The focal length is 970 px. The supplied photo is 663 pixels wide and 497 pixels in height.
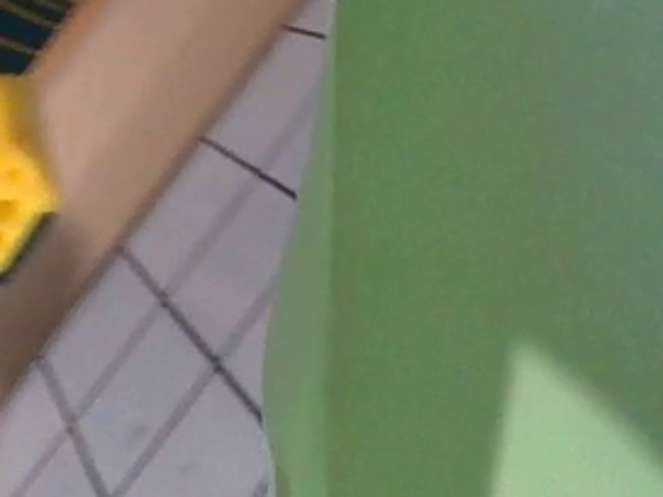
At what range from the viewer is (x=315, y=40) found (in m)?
0.655

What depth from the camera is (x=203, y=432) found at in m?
0.495

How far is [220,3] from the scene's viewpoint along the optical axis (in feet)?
2.489

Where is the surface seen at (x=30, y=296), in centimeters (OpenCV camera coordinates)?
(-24.3, 3.8, 76.1)

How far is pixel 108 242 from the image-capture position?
72.0 cm

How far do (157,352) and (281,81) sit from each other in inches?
8.12

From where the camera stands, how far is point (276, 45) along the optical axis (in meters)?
0.697

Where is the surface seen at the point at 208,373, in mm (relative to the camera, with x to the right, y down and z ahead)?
(-68, 69, 522)

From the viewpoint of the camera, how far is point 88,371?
62.6 cm

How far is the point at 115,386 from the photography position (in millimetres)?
589

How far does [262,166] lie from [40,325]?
9.71 inches

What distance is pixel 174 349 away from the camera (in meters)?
0.562

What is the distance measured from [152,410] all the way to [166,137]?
292 mm

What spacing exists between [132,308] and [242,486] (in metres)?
0.216

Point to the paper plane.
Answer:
[625, 169]
